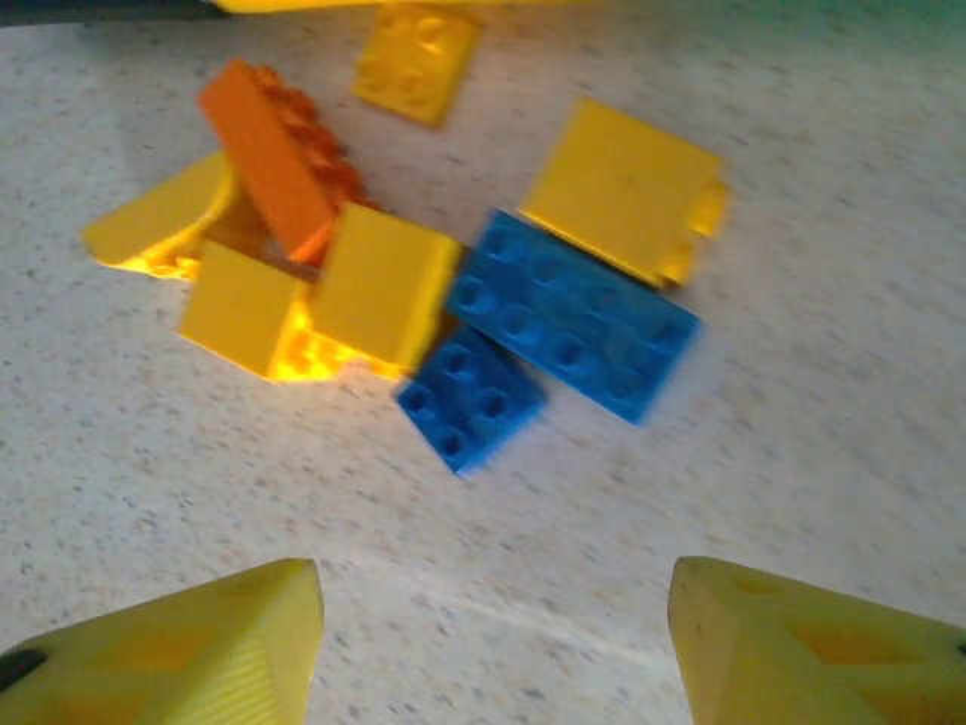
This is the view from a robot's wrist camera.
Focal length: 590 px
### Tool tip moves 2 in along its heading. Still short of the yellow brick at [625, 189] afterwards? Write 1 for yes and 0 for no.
1

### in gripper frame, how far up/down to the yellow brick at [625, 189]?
up: 1.9 in

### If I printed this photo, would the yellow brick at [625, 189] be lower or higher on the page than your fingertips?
higher

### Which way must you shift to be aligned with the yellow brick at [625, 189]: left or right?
right

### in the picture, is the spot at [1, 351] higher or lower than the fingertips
higher

